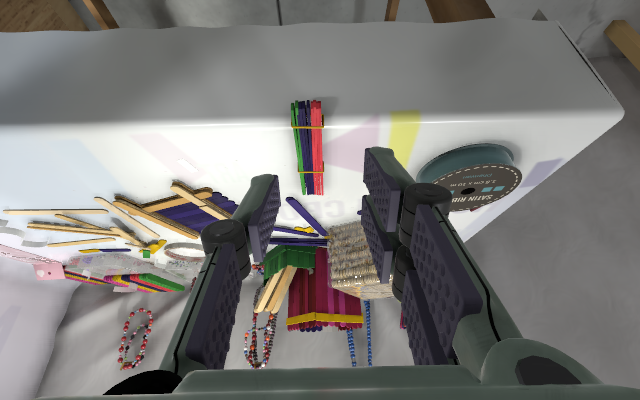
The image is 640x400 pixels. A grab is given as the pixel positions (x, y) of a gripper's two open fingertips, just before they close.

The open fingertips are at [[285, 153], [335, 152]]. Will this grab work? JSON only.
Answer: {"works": true}

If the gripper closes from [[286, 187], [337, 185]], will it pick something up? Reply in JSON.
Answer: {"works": false, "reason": "off_balance"}

